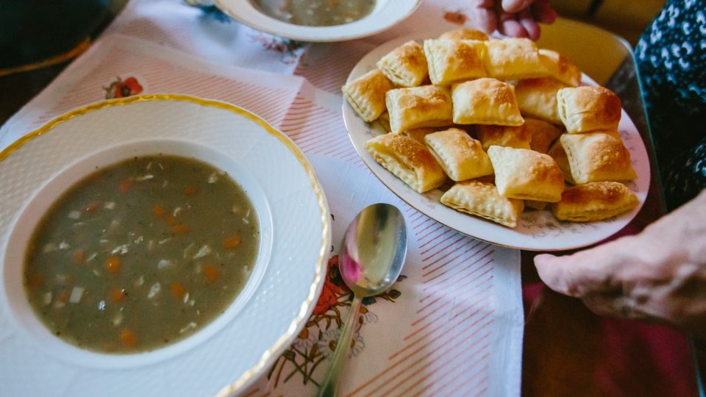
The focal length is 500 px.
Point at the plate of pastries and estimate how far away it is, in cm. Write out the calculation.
Location: (496, 139)
Endpoints: (346, 81), (644, 196)
Size in the image = sqrt((644 - 346)**2 + (196 - 81)**2) = 319 px
Actual size ~ 26.8 cm
Depth = focal length * actual size / size in the image = 500 * 26.8 / 319 = 42.0 cm
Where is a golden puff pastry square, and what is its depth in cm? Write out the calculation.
Location: (594, 201)
Endpoints: (551, 208), (636, 196)
Size in the image = sqrt((636 - 551)**2 + (208 - 196)**2) = 86 px
Actual size ~ 6.5 cm
Depth = focal length * actual size / size in the image = 500 * 6.5 / 86 = 37.8 cm
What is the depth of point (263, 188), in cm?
37.3
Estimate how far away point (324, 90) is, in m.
0.509
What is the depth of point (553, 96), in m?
0.449
